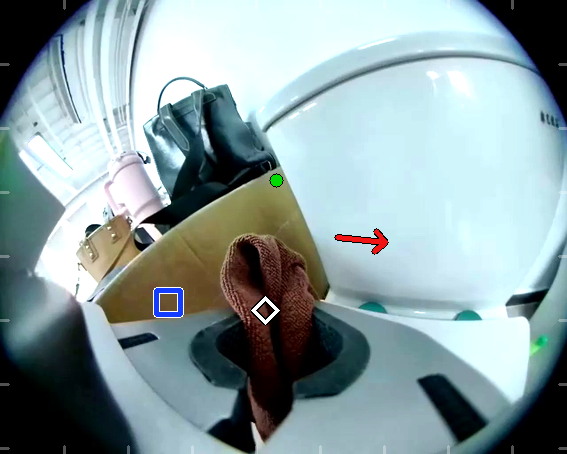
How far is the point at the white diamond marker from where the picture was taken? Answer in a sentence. In this image, the depth of the point at the white diamond marker is roughly 70 millimeters.
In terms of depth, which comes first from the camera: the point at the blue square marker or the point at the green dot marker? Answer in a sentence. Weighing the point at the blue square marker against the point at the green dot marker for camera distance, the nearer is the point at the blue square marker.
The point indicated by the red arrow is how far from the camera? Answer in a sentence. From the viewpoint of this photo, the point indicated by the red arrow is 128 millimeters away.
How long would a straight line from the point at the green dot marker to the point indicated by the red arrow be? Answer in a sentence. Going straight from the point at the green dot marker to the point indicated by the red arrow covers 246 millimeters.
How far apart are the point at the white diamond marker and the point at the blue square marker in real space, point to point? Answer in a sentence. The point at the blue square marker lies at a distance from the point at the white diamond marker of about 170 millimeters.
